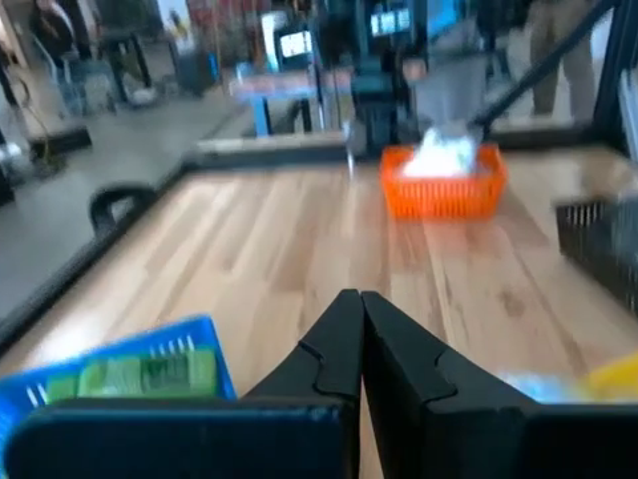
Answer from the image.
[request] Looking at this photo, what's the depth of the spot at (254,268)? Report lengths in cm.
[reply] 50.4 centimeters
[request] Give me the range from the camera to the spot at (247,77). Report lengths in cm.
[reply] 186.0 centimeters
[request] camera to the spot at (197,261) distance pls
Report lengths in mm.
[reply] 535 millimeters
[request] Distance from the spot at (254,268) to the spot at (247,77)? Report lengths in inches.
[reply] 61.3 inches
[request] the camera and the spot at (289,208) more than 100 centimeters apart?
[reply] nope
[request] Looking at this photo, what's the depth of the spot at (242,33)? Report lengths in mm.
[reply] 4898 millimeters
